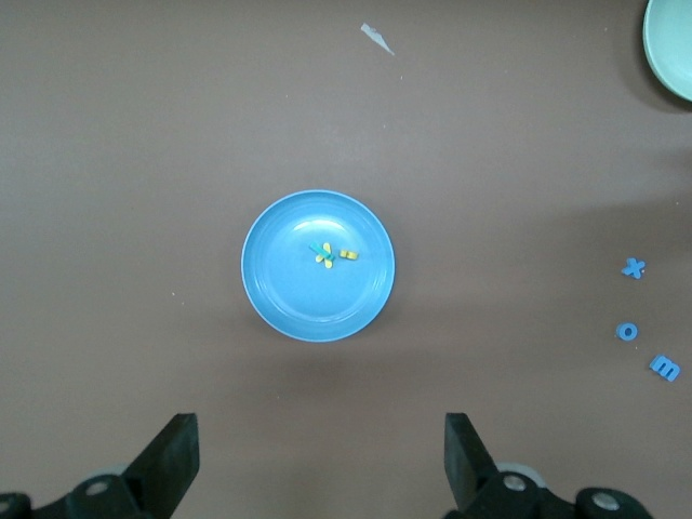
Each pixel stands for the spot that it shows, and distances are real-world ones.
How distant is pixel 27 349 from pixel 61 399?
8.3 centimetres

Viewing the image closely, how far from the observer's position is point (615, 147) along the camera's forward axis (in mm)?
551

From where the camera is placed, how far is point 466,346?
1.900ft

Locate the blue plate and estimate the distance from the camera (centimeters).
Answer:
(281, 303), 56.1 centimeters

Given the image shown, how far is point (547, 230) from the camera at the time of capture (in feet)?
1.85

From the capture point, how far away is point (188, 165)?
550mm

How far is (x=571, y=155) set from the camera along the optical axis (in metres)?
0.55

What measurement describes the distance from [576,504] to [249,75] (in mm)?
562

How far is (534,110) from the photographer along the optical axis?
54.5 centimetres

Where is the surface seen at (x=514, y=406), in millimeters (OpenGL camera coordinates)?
(233, -200, -589)

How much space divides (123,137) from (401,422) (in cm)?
53.8

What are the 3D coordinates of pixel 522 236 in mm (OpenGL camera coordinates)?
(234, 38, -563)

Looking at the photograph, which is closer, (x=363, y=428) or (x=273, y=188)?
(x=273, y=188)

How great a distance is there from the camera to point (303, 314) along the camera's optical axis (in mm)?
563

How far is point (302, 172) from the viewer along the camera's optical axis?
55.2 cm

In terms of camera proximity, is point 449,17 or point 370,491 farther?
point 370,491

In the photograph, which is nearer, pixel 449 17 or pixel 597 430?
pixel 449 17

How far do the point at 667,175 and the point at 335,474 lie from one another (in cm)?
61.3
